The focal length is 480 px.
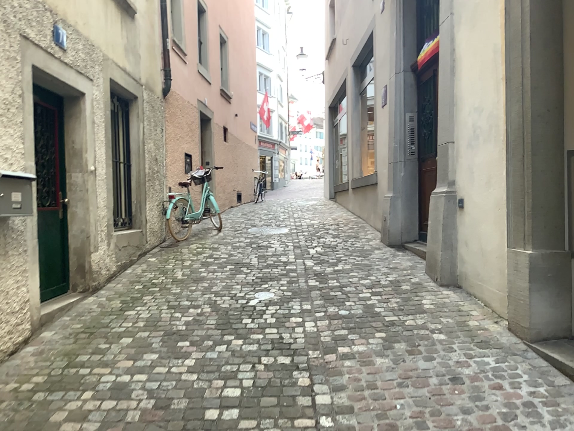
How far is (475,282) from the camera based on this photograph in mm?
4035

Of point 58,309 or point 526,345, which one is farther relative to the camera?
point 58,309

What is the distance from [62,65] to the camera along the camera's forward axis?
394 centimetres

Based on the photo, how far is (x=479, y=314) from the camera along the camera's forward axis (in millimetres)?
3648

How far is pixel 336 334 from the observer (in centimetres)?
342

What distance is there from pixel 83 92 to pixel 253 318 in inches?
104

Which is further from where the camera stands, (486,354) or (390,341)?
(390,341)

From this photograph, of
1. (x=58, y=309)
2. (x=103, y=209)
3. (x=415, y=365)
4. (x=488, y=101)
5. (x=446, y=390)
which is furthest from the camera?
(x=103, y=209)

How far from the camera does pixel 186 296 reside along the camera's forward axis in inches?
174

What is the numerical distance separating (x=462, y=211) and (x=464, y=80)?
1.16 meters

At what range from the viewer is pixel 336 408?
2.45 metres

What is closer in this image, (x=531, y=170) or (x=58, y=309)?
(x=531, y=170)

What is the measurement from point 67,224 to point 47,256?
0.49 m

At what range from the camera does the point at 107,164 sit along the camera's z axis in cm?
499

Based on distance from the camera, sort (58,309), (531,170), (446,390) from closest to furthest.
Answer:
1. (446,390)
2. (531,170)
3. (58,309)

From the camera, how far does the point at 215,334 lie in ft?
11.4

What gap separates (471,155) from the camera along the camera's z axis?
4094mm

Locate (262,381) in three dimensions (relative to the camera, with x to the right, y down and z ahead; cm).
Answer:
(-11, 95, 275)

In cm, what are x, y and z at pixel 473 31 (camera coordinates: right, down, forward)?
(162, -156, 406)

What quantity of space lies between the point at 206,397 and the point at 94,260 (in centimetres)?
255

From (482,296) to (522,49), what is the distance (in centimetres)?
192

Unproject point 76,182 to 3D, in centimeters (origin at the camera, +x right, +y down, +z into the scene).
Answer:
(-195, -32, 452)

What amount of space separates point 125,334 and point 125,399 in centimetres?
97
